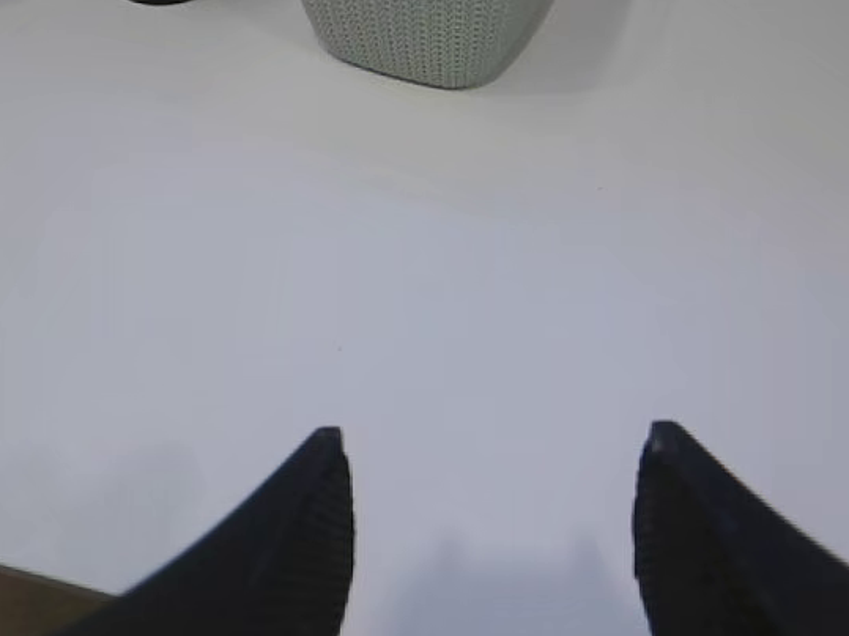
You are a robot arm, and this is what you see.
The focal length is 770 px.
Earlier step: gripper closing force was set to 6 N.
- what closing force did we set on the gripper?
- 6 N
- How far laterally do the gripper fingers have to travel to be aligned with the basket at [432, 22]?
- 2.7 cm to the left
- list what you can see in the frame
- A grey-green textured container, part of a dark object at the top left, a pale surface, a brown patch at the bottom left and two dark gripper fingers.
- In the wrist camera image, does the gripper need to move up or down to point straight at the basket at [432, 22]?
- up
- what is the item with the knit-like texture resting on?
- a pale, smooth surface
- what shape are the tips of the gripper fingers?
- They're dark and taper to blunt, rounded ends.
